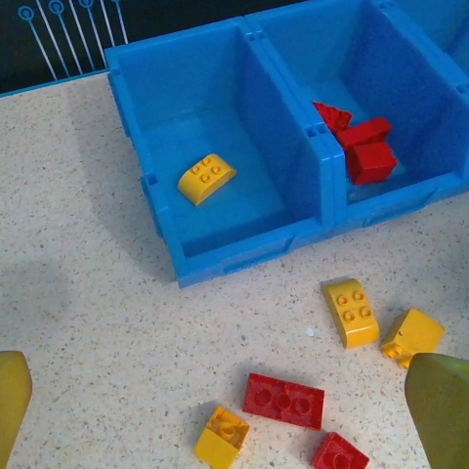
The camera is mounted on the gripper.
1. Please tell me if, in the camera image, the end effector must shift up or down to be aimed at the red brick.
In my own camera frame, to point at the red brick I have to go down.
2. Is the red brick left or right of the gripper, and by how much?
Measured left/right from the fingertips, the red brick sits 58 mm right.
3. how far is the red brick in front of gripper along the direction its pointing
The approach depth from the fingertips to the red brick is about 153 mm.
